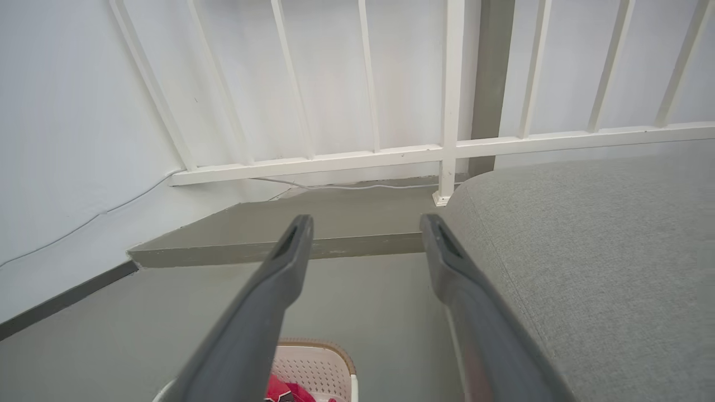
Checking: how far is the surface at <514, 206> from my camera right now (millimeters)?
363 mm
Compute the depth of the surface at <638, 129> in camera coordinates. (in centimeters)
71.4 cm
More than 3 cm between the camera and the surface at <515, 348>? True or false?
true
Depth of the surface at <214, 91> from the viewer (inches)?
33.7 in
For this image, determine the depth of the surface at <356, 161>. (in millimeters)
793 mm
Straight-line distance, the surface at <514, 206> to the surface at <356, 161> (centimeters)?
49.5 cm
